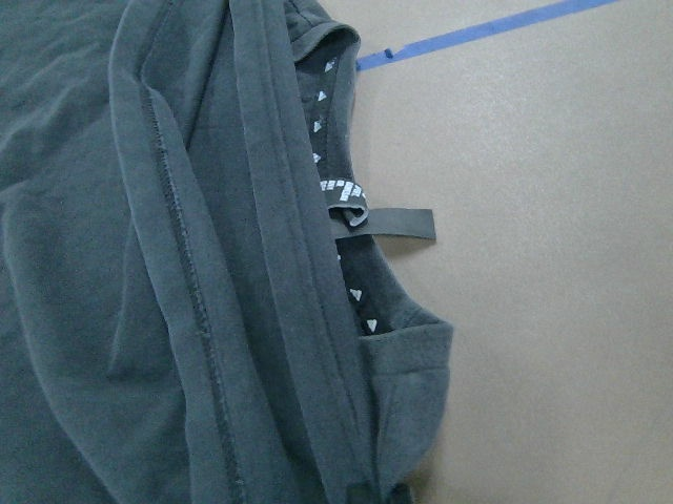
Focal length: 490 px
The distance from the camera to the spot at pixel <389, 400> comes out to 17.5 centimetres.
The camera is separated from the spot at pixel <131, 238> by 24.1 centimetres.
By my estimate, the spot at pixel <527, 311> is 20.1 centimetres from the camera.
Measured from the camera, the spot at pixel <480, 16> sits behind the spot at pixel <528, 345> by 7.9 centimetres.
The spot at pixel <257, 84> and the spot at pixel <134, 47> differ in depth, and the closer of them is the spot at pixel <257, 84>.
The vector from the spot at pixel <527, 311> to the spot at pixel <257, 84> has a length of 16.1 centimetres.
